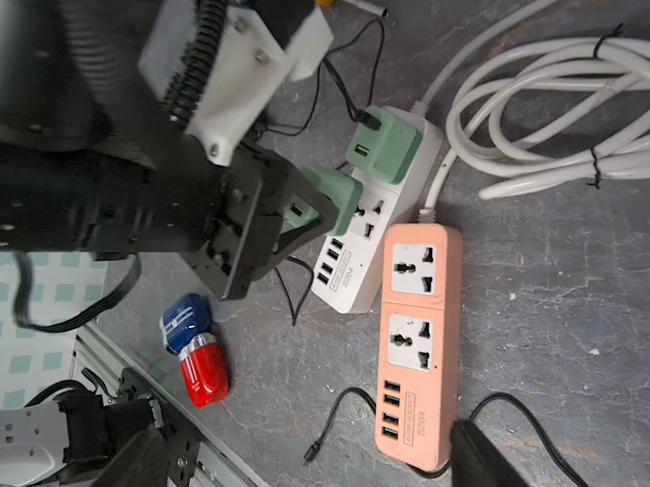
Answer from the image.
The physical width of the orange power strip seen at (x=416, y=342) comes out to 54 millimeters.
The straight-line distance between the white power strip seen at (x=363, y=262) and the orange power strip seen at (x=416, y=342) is 71 millimeters.
